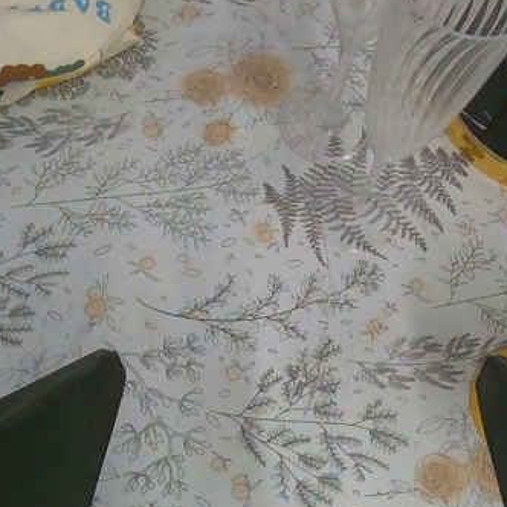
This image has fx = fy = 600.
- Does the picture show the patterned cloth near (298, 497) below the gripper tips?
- Yes.
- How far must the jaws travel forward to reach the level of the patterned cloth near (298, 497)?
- ~4.9 cm.
